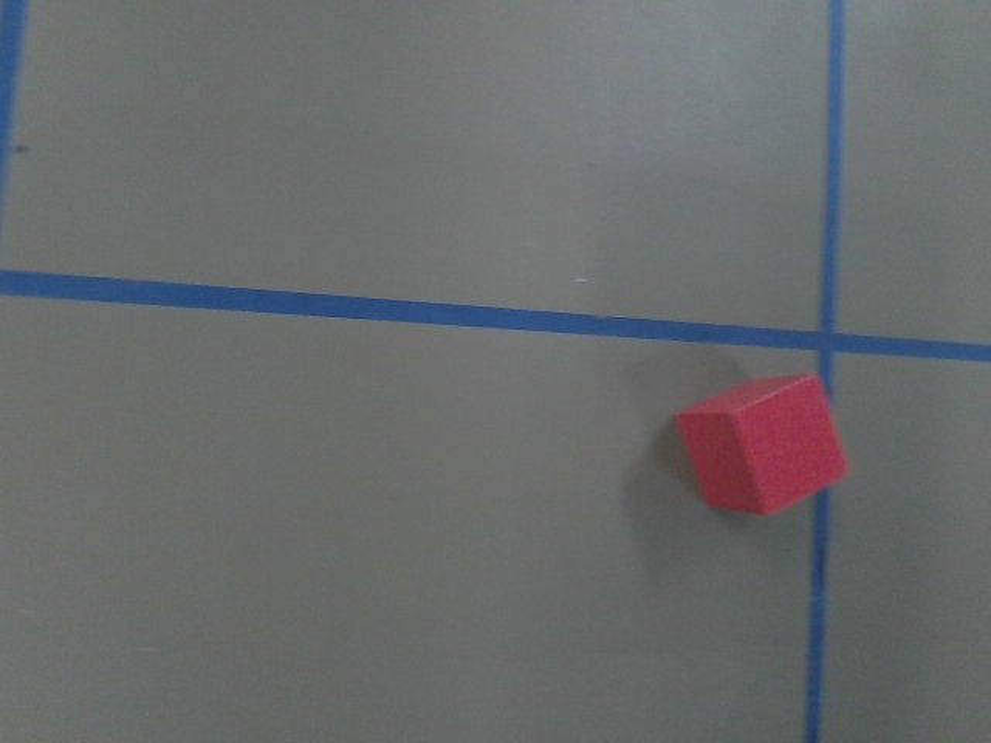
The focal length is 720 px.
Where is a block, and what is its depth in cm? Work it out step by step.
Position in the image: (762, 441)
Endpoints: (694, 469), (834, 422)
Size in the image = sqrt((834 - 694)^2 + (469 - 422)^2) = 148 px
Physical size ≈ 6.7 cm
Depth = focal length * physical size / size in the image = 720 * 6.7 / 148 = 32.6 cm
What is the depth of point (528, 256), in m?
0.342
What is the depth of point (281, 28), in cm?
31.7
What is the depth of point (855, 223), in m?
0.390
